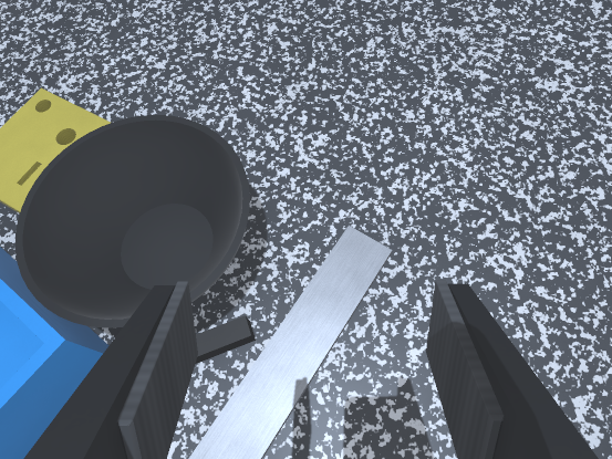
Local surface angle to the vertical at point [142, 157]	30°
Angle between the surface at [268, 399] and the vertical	90°
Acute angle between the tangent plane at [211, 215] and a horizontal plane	53°
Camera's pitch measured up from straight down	24°
